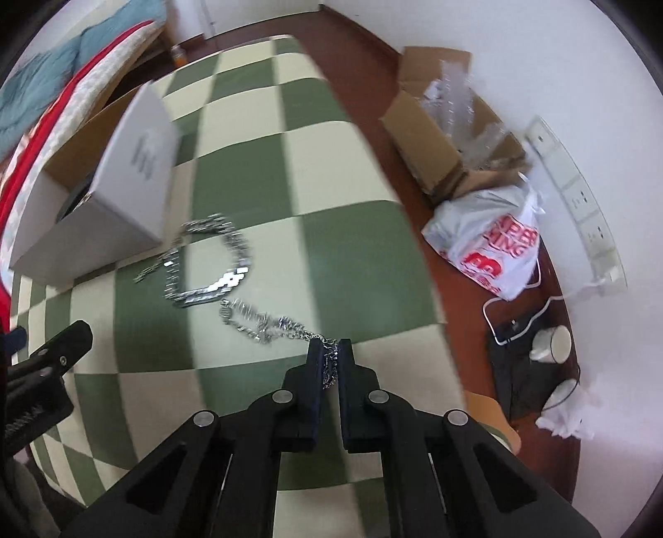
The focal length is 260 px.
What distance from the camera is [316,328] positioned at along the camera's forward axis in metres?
0.131

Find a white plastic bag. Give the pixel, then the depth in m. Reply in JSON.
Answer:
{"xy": [493, 240], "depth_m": 0.420}

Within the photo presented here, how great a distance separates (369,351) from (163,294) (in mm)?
131

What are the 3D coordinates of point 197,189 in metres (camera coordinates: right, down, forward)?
(-0.095, -0.066, 0.158)

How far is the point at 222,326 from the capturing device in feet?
0.434

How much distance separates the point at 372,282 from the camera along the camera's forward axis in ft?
0.446

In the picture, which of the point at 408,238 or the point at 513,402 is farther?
the point at 513,402

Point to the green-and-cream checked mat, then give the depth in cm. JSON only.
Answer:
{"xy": [332, 232], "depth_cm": 14.4}

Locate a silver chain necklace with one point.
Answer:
[216, 265]

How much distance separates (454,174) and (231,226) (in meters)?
0.507

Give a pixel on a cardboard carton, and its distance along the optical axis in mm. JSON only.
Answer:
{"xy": [439, 137], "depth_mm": 462}

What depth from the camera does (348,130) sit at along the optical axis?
0.166m

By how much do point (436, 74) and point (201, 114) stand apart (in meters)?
0.667

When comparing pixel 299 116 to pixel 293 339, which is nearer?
pixel 293 339

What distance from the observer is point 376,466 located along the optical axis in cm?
10.9

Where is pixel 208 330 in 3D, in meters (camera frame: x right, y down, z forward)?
(-0.069, 0.028, 0.132)

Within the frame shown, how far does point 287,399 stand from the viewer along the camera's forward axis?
0.226 ft

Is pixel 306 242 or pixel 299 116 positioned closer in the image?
pixel 306 242

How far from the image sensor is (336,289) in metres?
0.136

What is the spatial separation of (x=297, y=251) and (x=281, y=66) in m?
0.225

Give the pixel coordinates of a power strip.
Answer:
(576, 199)

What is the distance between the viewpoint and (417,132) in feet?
1.690
